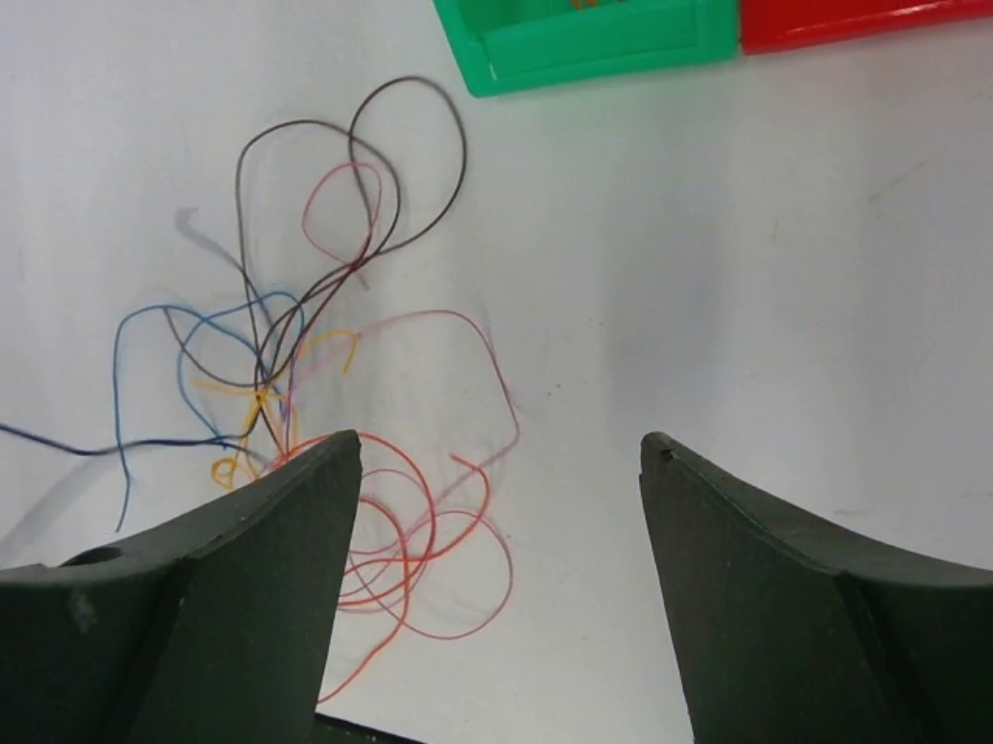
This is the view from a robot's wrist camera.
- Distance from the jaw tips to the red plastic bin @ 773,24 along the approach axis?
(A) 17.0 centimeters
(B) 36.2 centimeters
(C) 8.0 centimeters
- (A)
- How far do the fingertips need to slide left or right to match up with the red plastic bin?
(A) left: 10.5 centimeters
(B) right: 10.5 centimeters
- (B)
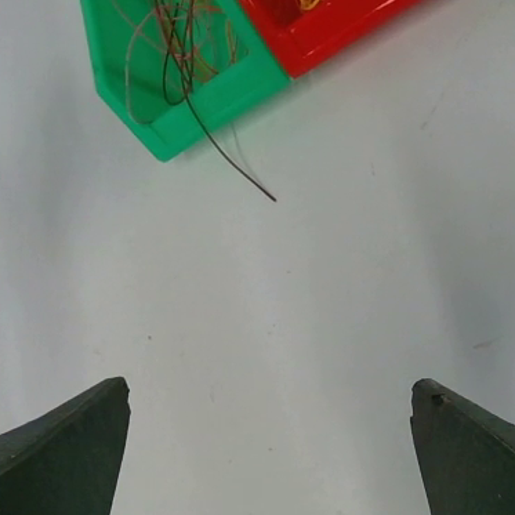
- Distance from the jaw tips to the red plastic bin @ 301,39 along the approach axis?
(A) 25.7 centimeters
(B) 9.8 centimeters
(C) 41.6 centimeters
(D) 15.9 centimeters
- (A)
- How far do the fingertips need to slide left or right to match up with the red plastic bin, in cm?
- Right: 1.9 centimeters
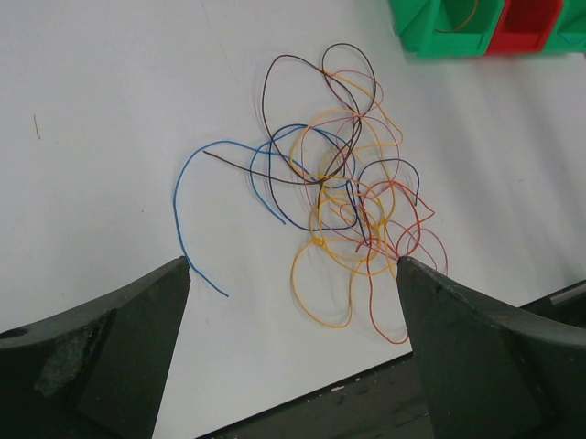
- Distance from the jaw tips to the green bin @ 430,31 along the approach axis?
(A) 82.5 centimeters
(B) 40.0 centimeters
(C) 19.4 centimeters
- (B)
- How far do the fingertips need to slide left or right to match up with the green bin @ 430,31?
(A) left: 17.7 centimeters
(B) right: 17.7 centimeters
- (B)
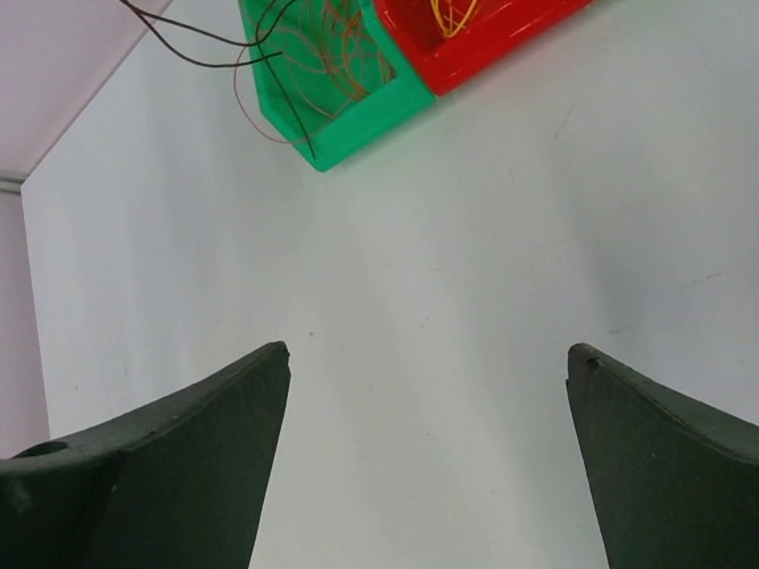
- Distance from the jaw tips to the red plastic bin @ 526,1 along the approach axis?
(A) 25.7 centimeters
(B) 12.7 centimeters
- (A)
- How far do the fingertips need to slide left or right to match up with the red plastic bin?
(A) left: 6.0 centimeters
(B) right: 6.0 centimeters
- (B)
